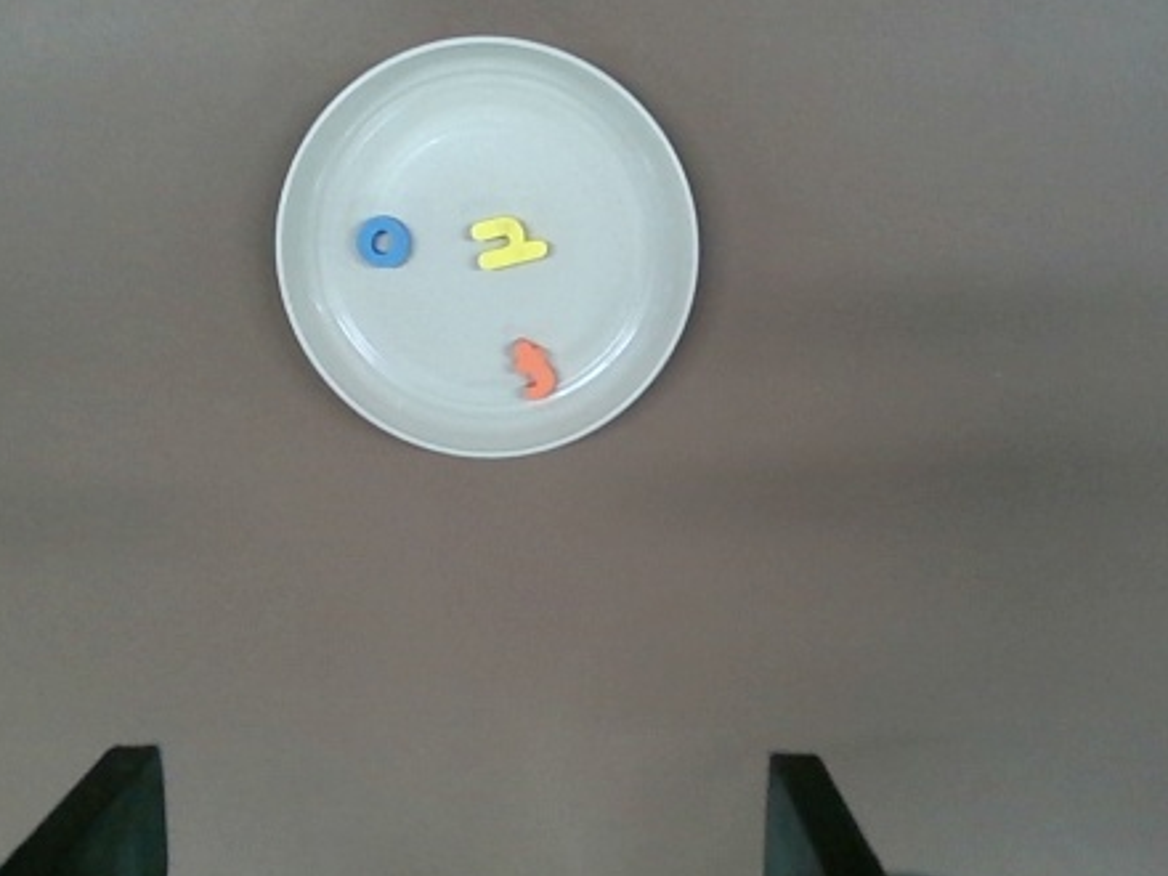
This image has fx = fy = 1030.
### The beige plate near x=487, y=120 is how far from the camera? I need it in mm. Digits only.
483

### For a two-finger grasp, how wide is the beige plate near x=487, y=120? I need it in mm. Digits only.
200

